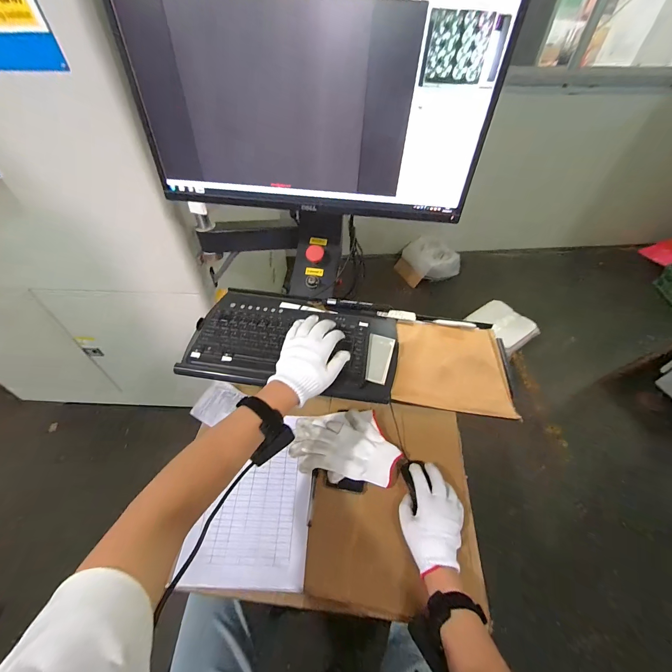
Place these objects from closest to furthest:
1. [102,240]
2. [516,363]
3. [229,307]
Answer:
[229,307]
[102,240]
[516,363]

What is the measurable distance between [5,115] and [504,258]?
222.3 centimetres

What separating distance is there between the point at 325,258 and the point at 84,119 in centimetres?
71.3

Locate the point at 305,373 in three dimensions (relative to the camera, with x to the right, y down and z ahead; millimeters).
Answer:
(-47, 58, 466)

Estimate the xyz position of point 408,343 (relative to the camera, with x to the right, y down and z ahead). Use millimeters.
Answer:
(142, 15, 594)

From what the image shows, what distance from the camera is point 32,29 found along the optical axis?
45.3 centimetres

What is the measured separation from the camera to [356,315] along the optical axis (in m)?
0.617

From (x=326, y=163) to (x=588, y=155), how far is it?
2.064 m

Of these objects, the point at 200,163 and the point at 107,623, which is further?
the point at 200,163

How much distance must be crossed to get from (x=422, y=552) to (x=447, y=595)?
0.192 ft

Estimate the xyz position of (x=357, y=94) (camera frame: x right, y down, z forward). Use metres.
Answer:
(0.032, -0.354, 0.446)

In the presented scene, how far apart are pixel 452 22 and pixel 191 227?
619 millimetres

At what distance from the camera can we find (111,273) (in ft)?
3.440

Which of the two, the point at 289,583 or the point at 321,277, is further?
the point at 321,277

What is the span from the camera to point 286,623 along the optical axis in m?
0.552

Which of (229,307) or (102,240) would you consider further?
(102,240)

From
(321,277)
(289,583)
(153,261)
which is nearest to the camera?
(289,583)

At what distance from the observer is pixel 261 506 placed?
0.561m

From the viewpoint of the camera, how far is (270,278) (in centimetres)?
155.5

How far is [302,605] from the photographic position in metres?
0.474

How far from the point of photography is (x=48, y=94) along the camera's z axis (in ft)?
2.264

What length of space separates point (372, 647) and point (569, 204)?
2.411 m

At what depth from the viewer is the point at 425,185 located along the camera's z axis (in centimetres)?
52.3
